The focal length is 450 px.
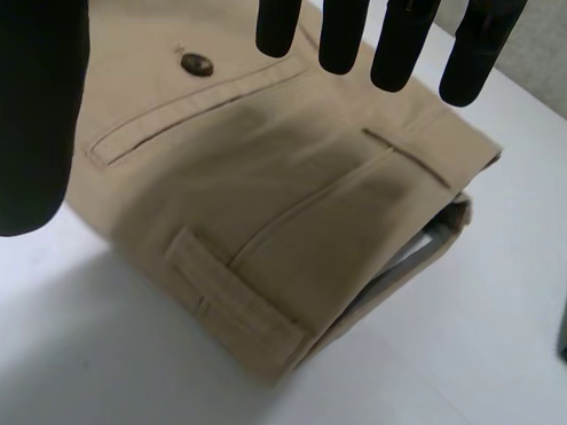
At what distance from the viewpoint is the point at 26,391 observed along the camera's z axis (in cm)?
13.2

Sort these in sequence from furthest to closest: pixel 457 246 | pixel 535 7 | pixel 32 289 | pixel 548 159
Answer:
pixel 535 7, pixel 548 159, pixel 457 246, pixel 32 289

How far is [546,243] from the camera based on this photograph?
0.332m

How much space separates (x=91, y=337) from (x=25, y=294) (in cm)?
2.6

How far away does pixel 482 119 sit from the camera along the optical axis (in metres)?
0.450

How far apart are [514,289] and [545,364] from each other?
47 mm

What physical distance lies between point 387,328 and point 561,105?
538 millimetres

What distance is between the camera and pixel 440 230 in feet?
0.909

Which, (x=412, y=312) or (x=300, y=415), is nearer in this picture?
(x=300, y=415)

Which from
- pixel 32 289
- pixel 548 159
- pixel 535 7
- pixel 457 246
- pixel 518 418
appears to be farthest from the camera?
pixel 535 7

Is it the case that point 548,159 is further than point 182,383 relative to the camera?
Yes

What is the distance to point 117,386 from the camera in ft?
0.471

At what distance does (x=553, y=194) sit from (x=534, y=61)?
282 mm

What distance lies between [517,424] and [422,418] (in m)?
0.054

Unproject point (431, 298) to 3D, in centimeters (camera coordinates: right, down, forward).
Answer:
(7.6, 4.4, 23.7)

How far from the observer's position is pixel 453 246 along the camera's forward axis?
0.903ft

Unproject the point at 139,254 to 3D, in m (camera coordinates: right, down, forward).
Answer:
(-0.057, 0.017, 0.177)

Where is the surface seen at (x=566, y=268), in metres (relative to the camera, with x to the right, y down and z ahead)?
(0.196, 0.039, 0.318)

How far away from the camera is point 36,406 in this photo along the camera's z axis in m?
0.131

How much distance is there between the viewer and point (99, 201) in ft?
0.606

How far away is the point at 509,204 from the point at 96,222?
29.8cm

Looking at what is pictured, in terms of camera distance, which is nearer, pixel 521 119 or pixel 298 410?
pixel 298 410

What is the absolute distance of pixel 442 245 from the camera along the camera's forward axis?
0.884 ft
